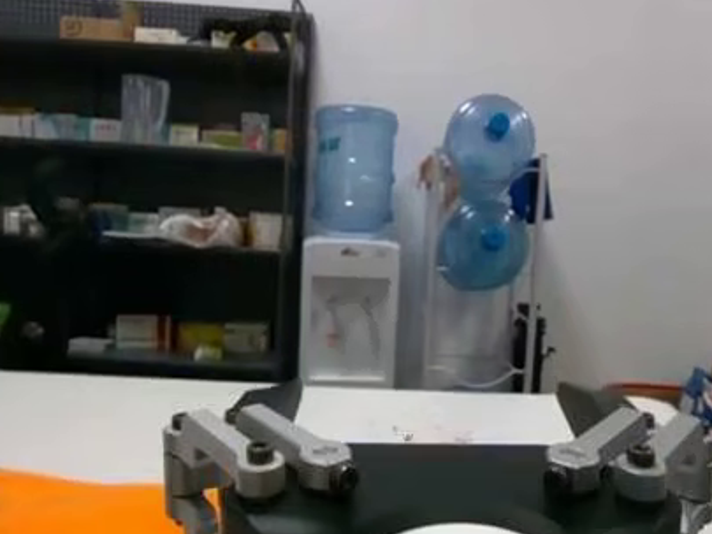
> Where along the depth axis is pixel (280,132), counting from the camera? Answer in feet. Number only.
7
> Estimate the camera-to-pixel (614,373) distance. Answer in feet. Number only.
7
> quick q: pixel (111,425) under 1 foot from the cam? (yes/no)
No
